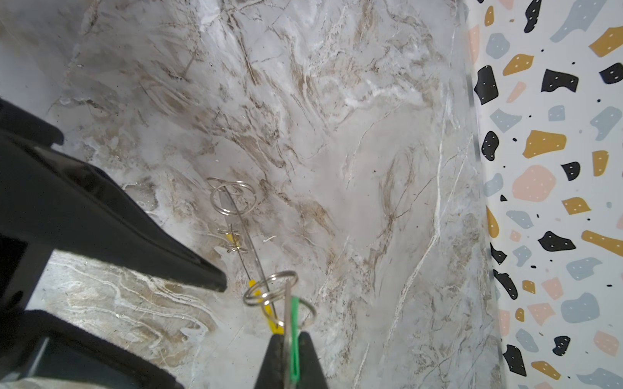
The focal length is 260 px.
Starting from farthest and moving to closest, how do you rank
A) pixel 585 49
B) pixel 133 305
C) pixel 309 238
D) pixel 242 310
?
pixel 585 49 → pixel 309 238 → pixel 242 310 → pixel 133 305

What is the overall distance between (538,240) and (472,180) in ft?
0.457

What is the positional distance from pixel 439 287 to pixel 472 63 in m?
0.375

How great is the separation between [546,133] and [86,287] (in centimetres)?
64.6

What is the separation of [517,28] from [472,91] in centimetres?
9.5

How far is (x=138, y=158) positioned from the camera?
0.860 ft

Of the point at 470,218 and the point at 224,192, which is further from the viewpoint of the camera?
the point at 470,218

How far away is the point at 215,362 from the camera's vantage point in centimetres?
30.0

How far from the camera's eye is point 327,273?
0.364 meters

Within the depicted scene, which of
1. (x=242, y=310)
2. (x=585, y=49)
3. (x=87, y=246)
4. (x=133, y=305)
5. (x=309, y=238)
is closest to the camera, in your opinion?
(x=87, y=246)

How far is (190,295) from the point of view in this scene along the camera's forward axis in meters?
0.287

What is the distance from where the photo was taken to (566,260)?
445mm

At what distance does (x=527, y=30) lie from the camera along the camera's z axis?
0.427 m

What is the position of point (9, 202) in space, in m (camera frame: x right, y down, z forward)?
(-0.076, 0.002, 0.059)

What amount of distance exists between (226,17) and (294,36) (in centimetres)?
8.6

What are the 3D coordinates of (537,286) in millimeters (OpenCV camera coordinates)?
(394, 152, 487)

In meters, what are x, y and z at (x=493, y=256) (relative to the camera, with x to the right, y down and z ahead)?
(0.356, 0.116, 0.541)

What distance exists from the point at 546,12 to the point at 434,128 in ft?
0.655

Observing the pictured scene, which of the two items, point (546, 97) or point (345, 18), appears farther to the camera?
point (546, 97)

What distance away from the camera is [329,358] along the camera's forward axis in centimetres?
36.8

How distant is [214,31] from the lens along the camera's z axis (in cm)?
29.3

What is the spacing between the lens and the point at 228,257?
0.305 metres

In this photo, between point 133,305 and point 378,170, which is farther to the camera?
point 378,170
